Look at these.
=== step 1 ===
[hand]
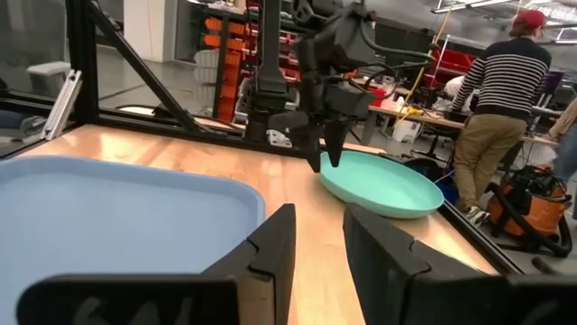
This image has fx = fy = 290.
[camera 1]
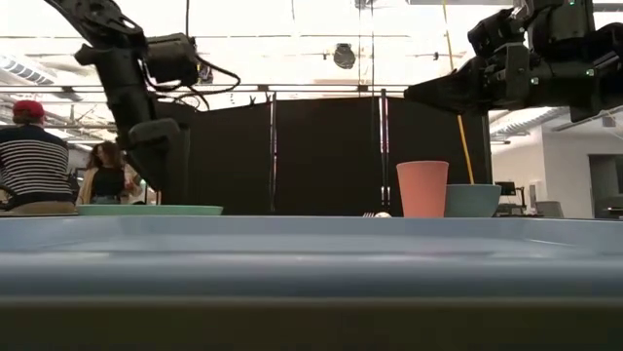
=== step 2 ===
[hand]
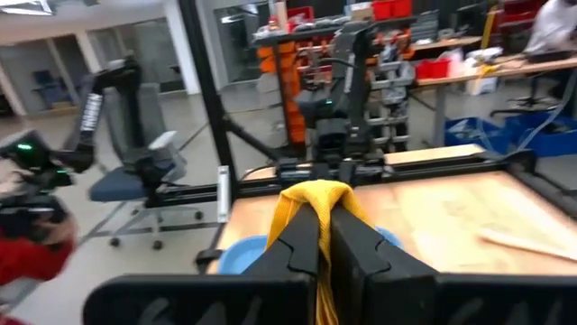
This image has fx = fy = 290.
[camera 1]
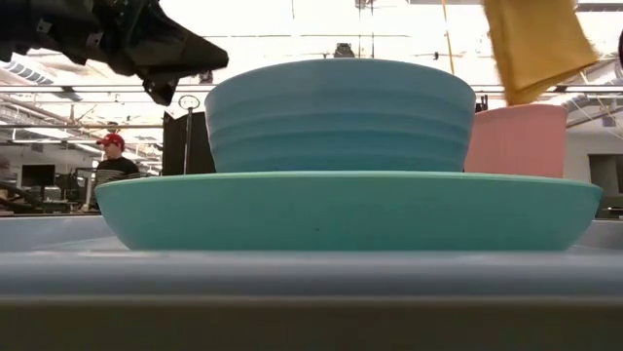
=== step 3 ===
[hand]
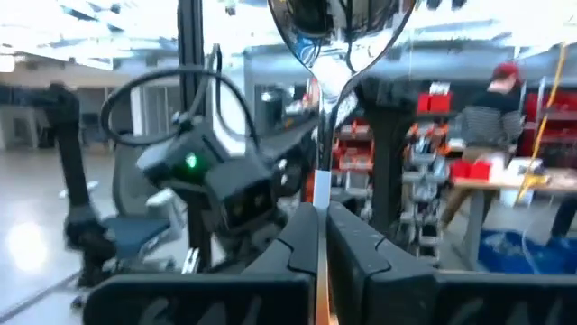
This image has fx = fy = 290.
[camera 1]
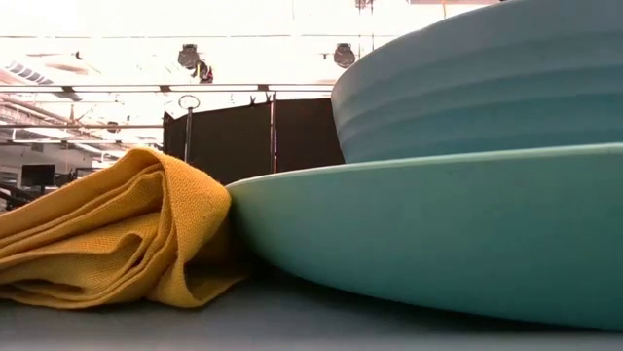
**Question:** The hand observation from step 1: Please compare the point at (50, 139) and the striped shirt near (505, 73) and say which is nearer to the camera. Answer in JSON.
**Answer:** {"estimate": "point at (50, 139)"}

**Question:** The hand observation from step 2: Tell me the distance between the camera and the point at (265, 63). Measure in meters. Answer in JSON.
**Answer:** {"estimate_m": 2.71}

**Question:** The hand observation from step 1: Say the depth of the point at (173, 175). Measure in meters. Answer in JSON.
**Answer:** {"estimate_m": 0.44}

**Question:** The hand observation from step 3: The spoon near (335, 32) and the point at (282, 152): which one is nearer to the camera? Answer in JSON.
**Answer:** {"estimate": "spoon near (335, 32)"}

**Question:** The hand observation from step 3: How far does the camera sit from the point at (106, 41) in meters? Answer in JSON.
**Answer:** {"estimate_m": 4.34}

